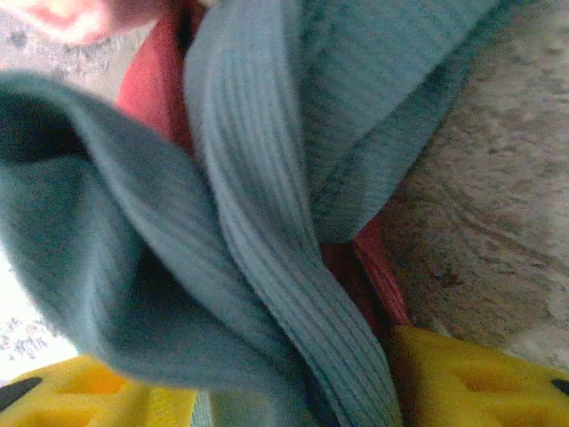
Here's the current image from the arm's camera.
point column 177, row 41 vs point column 245, row 367 nearer	point column 245, row 367
depth to point column 309, row 73 (centimeters)	6
measured distance point column 495, row 245 to point column 366, row 377 (centimeters)	4
camera range to point column 495, row 245 (centimeters)	7
